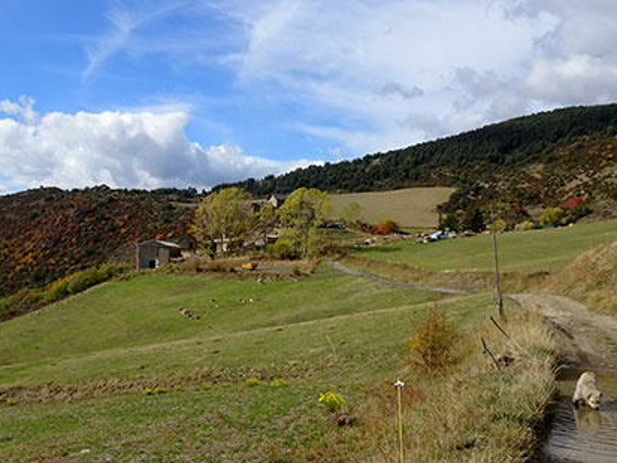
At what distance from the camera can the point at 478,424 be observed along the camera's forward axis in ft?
32.2

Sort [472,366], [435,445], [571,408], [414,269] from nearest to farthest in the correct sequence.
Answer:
1. [435,445]
2. [571,408]
3. [472,366]
4. [414,269]

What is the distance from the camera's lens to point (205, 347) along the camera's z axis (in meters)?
33.2

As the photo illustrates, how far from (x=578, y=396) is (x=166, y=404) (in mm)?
14606

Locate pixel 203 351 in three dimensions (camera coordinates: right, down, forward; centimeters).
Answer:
(-620, 717, 3156)

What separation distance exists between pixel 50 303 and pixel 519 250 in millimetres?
58716

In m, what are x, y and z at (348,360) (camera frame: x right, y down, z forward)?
(1.81, 5.83, 23.85)

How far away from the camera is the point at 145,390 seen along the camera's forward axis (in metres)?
24.9

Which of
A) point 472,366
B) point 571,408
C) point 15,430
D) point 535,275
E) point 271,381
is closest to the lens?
point 571,408

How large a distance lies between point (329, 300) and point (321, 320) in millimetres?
9762

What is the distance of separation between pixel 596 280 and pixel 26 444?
99.0ft

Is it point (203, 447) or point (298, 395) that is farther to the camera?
point (298, 395)

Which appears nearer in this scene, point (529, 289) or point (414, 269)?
point (529, 289)

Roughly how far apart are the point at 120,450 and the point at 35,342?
141ft

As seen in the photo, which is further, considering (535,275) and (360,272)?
(360,272)

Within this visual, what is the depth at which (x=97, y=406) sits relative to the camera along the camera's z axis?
22.0 m

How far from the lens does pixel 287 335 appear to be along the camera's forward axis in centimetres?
3263

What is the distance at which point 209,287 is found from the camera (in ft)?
207

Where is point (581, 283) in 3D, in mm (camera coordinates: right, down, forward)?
(16748, 3201, 32590)

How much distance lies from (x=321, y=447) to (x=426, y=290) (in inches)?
1320

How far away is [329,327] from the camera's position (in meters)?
32.3

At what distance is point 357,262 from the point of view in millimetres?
67601

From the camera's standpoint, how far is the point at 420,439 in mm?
9669
